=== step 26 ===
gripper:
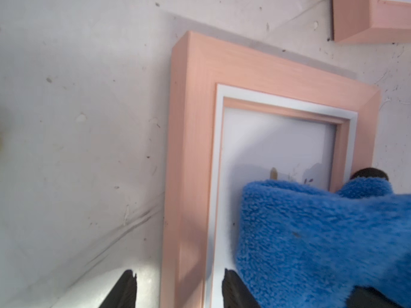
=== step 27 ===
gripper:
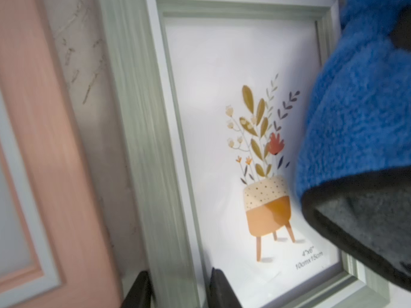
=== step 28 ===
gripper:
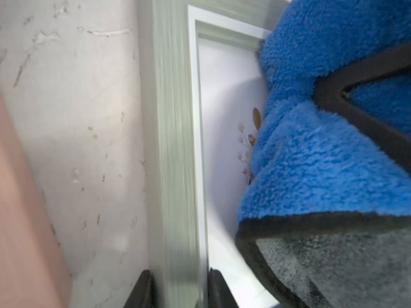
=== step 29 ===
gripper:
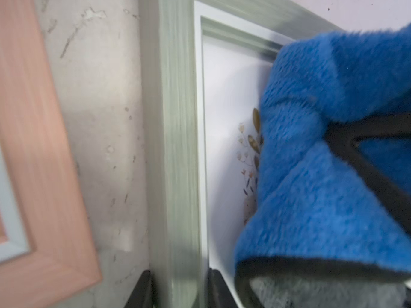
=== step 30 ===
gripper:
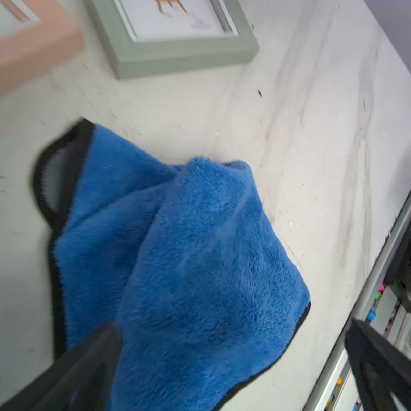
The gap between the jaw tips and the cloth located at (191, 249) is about 51mm.
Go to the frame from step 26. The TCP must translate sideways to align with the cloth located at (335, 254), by 72mm right.
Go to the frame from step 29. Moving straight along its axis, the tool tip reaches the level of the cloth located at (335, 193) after 8mm.
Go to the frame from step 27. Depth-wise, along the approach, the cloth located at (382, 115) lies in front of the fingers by 15mm.
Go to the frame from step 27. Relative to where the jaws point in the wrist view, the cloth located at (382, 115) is 70mm up.
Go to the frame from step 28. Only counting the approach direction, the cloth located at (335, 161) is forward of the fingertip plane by 5mm.
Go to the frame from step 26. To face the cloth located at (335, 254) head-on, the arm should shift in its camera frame up.
